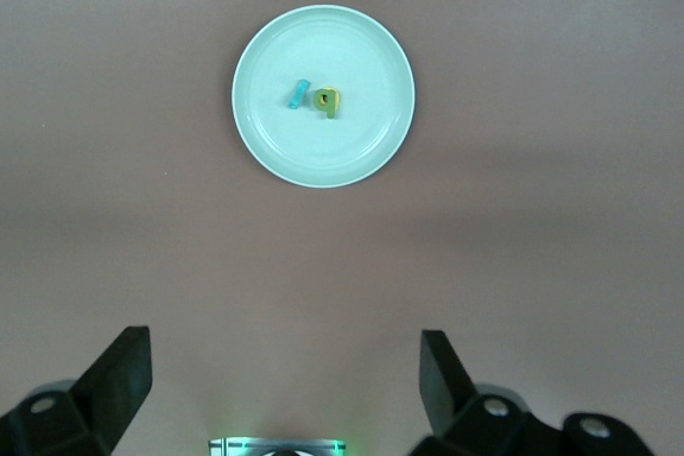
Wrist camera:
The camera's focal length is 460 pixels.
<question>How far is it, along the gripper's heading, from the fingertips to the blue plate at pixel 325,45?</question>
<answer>approx. 35.8 cm</answer>
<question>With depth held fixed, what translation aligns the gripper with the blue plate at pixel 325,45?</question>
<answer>right: 2.1 cm, up: 15.8 cm</answer>
